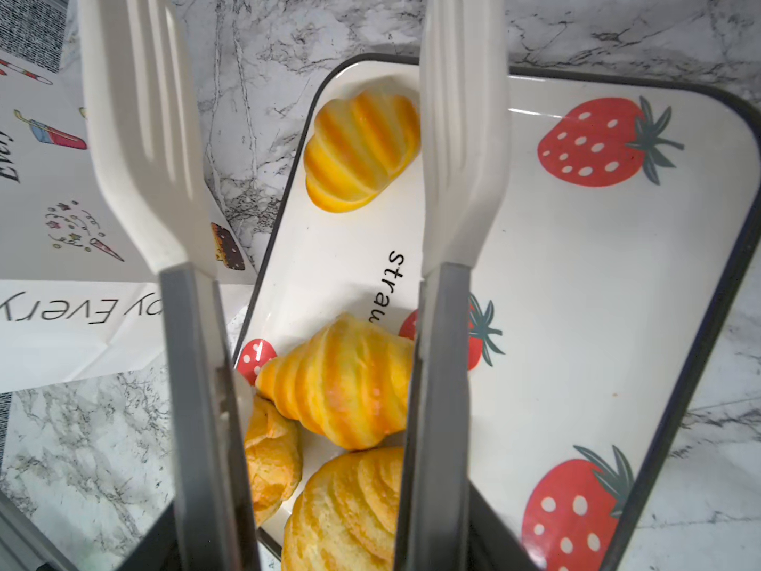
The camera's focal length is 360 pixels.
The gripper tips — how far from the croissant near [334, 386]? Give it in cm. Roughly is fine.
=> Distance is 13 centimeters.
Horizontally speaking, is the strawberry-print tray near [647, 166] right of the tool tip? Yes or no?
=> yes
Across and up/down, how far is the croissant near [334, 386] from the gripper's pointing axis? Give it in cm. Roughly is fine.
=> Move 1 centimeter left and 7 centimeters down.
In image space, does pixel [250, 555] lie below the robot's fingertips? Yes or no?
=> Yes.
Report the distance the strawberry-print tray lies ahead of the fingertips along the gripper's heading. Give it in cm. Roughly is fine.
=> I'd say 13 centimeters.
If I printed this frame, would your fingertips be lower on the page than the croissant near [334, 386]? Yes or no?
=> Yes.
